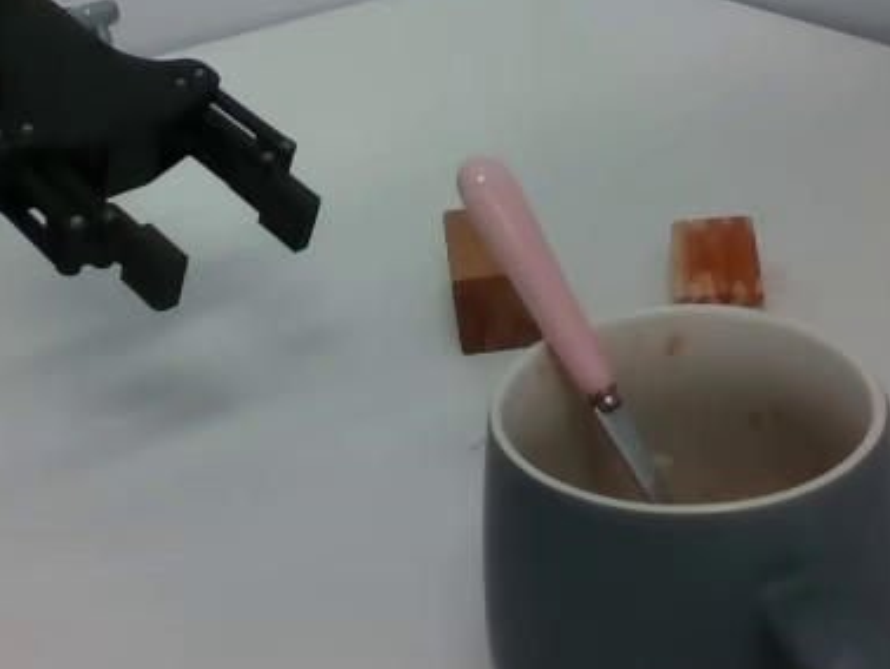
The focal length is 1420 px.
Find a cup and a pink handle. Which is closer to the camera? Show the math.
Cup: pixel (754, 604), depth ≈ 26.1 cm
Pink handle: pixel (500, 208), depth ≈ 32.6 cm
Depths: 26.1 < 32.6
Answer: cup
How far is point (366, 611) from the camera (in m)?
0.38
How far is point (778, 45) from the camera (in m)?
0.75
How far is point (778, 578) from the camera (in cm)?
26.1
